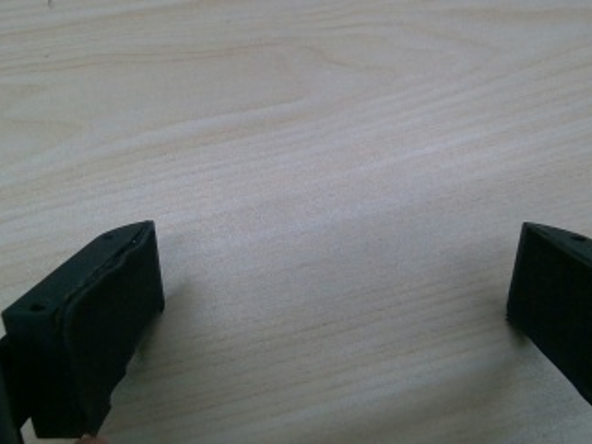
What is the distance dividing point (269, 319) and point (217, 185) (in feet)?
0.140

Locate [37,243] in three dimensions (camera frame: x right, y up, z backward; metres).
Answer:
(-0.072, -0.006, -0.112)

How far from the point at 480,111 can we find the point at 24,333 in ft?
0.435

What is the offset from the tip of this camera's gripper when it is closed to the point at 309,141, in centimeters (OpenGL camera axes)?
(-0.6, 3.3, -1.2)

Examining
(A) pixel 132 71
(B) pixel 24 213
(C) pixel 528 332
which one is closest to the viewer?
(C) pixel 528 332

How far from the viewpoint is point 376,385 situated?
3.70 inches

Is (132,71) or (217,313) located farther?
(132,71)

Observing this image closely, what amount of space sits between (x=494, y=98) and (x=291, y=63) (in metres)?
0.070

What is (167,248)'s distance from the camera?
0.111 metres

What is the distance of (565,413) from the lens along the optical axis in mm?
90

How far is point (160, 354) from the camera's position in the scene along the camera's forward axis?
0.322ft

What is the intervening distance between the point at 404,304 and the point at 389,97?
0.228 feet

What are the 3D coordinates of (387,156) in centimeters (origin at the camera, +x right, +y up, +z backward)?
(2.8, 2.0, -12.2)

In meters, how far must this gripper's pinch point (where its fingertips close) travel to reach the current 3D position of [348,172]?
0.024

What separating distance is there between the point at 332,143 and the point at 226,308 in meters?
0.059

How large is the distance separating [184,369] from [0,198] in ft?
0.252

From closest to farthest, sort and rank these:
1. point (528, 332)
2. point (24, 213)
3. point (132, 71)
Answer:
point (528, 332) → point (24, 213) → point (132, 71)

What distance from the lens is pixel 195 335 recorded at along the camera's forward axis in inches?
3.94

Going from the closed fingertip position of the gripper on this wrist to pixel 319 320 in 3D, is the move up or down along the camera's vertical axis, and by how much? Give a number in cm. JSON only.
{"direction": "down", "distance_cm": 1.7}

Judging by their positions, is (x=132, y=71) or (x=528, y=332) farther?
(x=132, y=71)

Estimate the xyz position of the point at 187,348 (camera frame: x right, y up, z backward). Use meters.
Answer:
(-0.026, -0.031, -0.099)

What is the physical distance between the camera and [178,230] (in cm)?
11.3

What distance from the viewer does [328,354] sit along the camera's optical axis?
0.319 ft

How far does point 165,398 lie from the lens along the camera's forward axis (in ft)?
0.308

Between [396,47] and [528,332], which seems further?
[396,47]

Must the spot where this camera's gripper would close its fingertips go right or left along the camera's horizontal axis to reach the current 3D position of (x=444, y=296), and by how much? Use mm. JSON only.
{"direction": "right", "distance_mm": 28}

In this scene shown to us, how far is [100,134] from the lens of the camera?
128 millimetres
